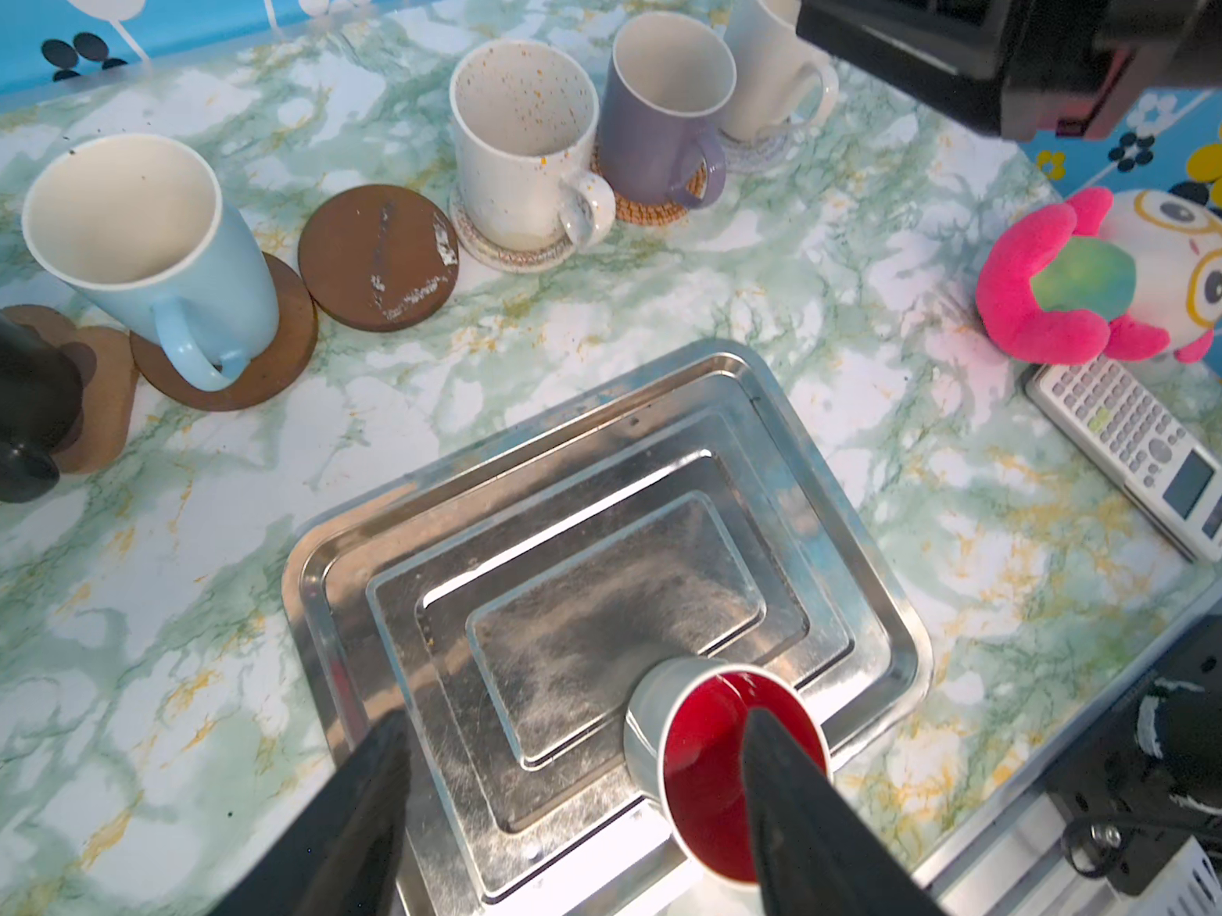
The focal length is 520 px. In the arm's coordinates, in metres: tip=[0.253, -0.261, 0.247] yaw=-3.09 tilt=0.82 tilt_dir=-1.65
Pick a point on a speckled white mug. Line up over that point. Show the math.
Speckled white mug: pixel (523, 95)
Spot straight below the gripper: (514, 669)
Error right in the image ≈ -0.007 m
Error up in the image ≈ 0.343 m
Image right, in the arm's axes = (cos(yaw), sin(yaw)) = (cos(-3.09), sin(-3.09)) = (-0.999, -0.052)
Image up, in the arm's axes = (-sin(yaw), cos(yaw)) = (0.052, -0.999)
Move = error right · image right + error up · image up = -0.007 · (-0.999, -0.052) + 0.343 · (0.052, -0.999) = (0.025, -0.342) m
New position = tip + move = (0.253, -0.261) + (0.025, -0.342) = (0.278, -0.603) m
Distance to move = √(0.025² + (-0.342)²) = 0.343 m
Lined up before the move (within 0.02 m)? 0.343 ≥ 0.02, so no
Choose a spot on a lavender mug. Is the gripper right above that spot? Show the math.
Lavender mug: pixel (669, 89)
Spot straight below the gripper: (514, 669)
Error right in the image ≈ 0.105 m
Error up in the image ≈ 0.390 m
Image right, in the arm's axes = (cos(yaw), sin(yaw)) = (cos(-3.09), sin(-3.09)) = (-0.999, -0.052)
Image up, in the arm's axes = (-sin(yaw), cos(yaw)) = (0.052, -0.999)
Move = error right · image right + error up · image up = 0.105 · (-0.999, -0.052) + 0.390 · (0.052, -0.999) = (-0.085, -0.395) m
New position = tip + move = (0.253, -0.261) + (-0.085, -0.395) = (0.168, -0.656) m
Distance to move = √((-0.085)² + (-0.395)²) = 0.404 m
Lined up (within 0.02 m)? 0.404 ≥ 0.02, so no
